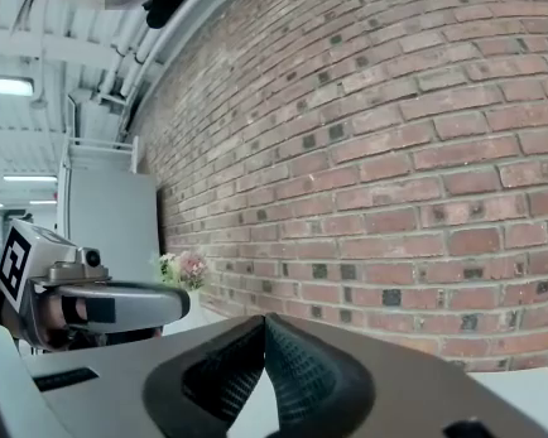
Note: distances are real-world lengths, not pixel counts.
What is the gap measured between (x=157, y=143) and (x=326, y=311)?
5.394 feet

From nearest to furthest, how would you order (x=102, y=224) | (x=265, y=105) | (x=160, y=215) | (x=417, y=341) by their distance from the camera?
(x=417, y=341), (x=265, y=105), (x=102, y=224), (x=160, y=215)

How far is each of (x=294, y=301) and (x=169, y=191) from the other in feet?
3.403

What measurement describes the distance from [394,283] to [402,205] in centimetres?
18.0

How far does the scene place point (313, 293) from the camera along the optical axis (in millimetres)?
522

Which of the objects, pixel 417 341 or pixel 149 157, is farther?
pixel 149 157

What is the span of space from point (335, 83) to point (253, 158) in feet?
1.179

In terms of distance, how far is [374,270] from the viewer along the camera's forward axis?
1.384 feet

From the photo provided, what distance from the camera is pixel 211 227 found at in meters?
0.830

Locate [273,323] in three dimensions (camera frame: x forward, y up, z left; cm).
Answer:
(9.8, -5.8, 0.0)

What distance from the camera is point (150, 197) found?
107.9 cm

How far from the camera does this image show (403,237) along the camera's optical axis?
15.05 inches

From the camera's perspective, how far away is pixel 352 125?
44.2 centimetres

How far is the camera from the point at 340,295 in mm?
474

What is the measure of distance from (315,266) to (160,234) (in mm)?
1194

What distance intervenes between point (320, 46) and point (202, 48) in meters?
0.946

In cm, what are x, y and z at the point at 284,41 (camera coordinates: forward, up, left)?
(55.6, 66.8, -4.8)

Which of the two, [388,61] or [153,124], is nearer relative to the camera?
[388,61]

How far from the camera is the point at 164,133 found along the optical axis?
122.8cm

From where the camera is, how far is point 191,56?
40.66 inches

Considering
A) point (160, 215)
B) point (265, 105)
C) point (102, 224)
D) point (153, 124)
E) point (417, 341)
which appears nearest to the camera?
point (417, 341)

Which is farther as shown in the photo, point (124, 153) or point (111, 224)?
point (124, 153)

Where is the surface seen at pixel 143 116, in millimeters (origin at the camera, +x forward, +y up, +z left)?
(1732, 1173, 1480)
